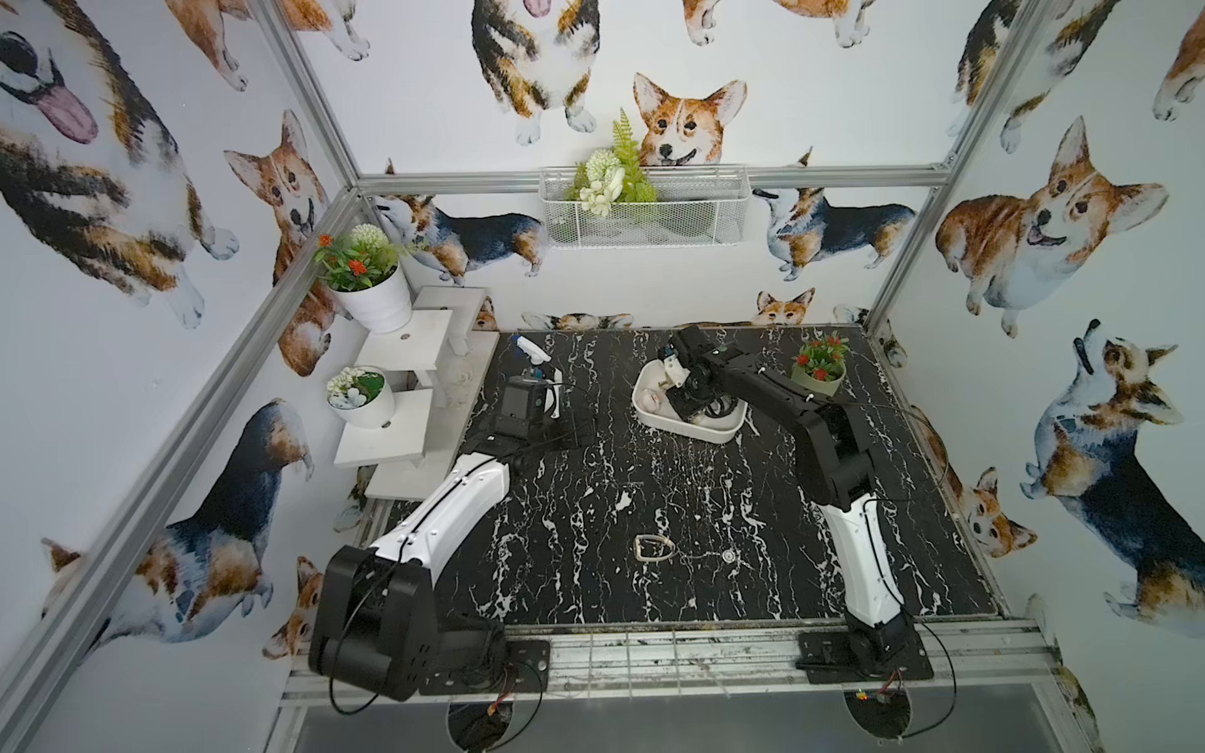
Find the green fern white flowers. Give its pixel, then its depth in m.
(610, 177), 0.799 m
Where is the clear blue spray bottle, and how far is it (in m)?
(524, 346), 0.969 m
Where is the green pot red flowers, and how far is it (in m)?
(819, 366), 1.009 m
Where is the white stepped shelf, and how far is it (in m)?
(403, 455), 0.828 m
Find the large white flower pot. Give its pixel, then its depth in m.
(360, 267), 0.819 m
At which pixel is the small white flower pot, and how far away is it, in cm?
(363, 396), 80.8 cm
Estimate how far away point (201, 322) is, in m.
0.599
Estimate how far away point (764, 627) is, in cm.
80.9
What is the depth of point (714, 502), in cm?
93.4
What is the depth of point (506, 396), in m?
0.666
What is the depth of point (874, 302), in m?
1.226
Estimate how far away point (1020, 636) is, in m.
0.790
